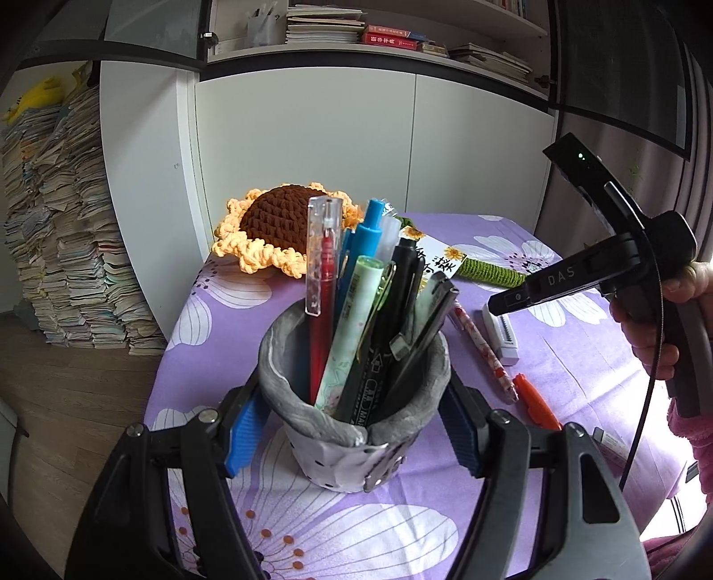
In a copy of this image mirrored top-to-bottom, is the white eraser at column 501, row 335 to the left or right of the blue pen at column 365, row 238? Right
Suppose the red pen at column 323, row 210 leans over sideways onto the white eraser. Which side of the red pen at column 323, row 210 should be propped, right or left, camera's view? Right
